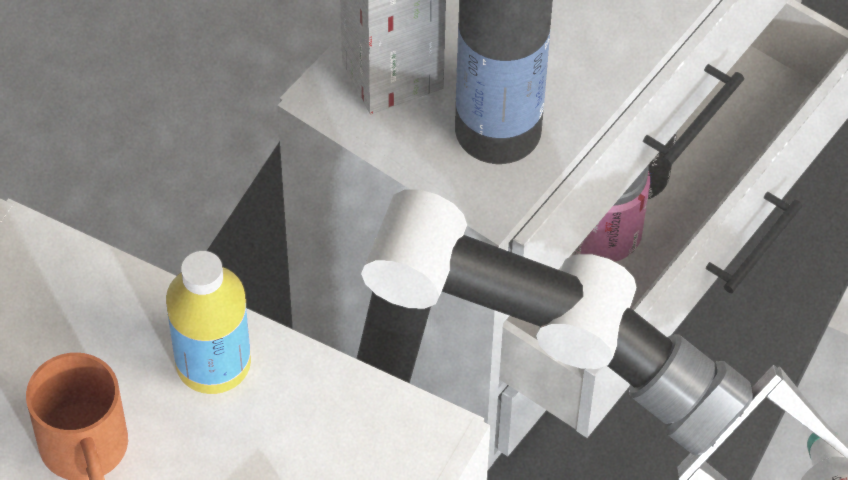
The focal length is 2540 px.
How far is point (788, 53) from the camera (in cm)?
257.0
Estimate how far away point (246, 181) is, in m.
3.74
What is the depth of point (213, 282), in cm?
186.5
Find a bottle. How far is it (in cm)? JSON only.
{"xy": [208, 325], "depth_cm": 188.8}
